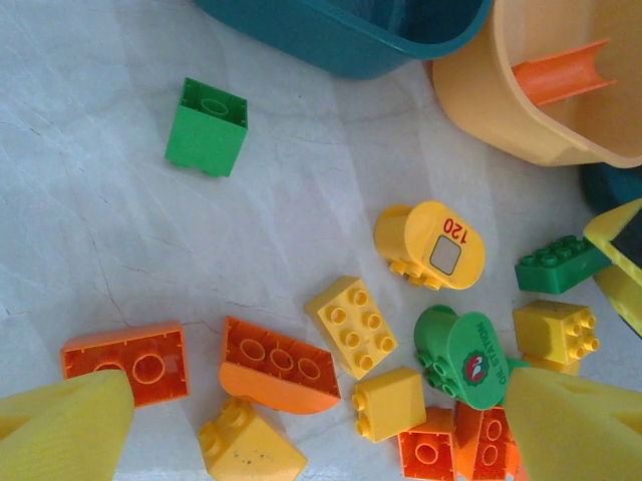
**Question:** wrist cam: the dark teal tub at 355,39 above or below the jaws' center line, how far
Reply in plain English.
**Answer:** Looking through the wrist camera, the vertical separation between the gripper's forward line and the dark teal tub at 355,39 is 3.0 inches up.

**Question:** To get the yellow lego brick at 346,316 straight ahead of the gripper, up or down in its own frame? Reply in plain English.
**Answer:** For pointing at the yellow lego brick at 346,316, the required vertical shift in gripper coordinates is down.

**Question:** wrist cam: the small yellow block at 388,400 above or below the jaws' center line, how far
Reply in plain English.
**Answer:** Looking through the wrist camera, the vertical separation between the gripper's forward line and the small yellow block at 388,400 is 4.4 inches down.

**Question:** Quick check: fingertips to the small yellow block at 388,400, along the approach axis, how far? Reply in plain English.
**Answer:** Along the tool axis, the small yellow block at 388,400 sits beyond the tool tip by 3.8 inches.

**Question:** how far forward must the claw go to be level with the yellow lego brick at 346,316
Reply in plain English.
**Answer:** Along the gripper's pointing direction, the yellow lego brick at 346,316 lies ahead of the fingertips by 4.1 inches.

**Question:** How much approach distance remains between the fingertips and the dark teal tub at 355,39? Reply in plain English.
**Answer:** Counting only the direction the gripper points, the dark teal tub at 355,39 is ahead of the jaw tips by 5.1 inches.

